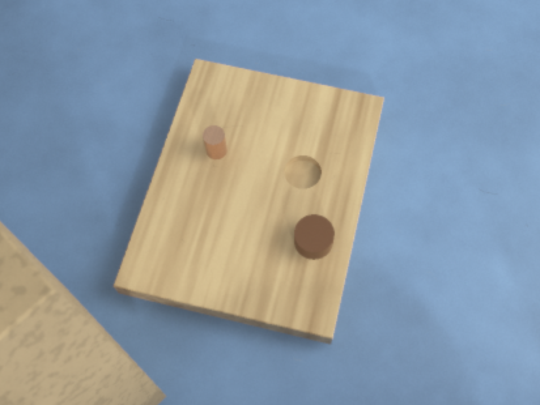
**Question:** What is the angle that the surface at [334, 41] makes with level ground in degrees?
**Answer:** 0

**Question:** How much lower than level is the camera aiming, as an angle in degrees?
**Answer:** 67

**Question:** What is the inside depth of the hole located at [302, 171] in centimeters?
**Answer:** 0.6

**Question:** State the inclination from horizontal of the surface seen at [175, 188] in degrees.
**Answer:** 0

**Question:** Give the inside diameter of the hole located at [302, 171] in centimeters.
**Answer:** 2.0

